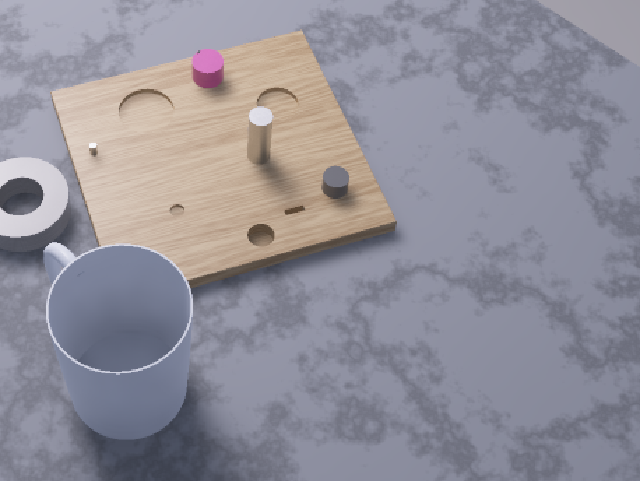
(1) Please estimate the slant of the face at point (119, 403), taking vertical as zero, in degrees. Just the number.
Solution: 3
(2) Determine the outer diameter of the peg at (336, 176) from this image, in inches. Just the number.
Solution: 0.7
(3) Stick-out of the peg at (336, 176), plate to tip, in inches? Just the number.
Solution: 0.5
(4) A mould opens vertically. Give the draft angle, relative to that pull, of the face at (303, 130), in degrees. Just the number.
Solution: 90
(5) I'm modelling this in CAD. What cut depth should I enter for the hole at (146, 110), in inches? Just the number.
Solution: 0.2
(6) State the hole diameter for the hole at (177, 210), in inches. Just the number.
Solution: 0.4
